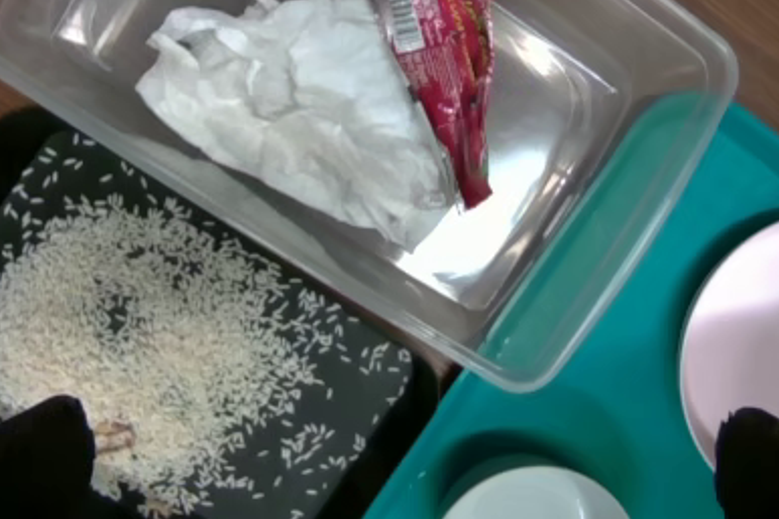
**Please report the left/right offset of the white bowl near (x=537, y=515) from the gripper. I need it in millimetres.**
From here, 78 mm to the right.

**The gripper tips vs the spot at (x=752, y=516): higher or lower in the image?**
The gripper tips are higher in the image.

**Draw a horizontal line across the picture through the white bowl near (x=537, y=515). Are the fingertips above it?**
Yes.

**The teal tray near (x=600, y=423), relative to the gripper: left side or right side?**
Confirmed: right.

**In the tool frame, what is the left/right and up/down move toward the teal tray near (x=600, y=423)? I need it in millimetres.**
It's 118 mm to the right and 226 mm down in the gripper's frame.

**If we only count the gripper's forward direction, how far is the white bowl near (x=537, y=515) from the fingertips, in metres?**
That'd be 0.202 m.

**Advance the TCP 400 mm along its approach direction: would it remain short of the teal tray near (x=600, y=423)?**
no

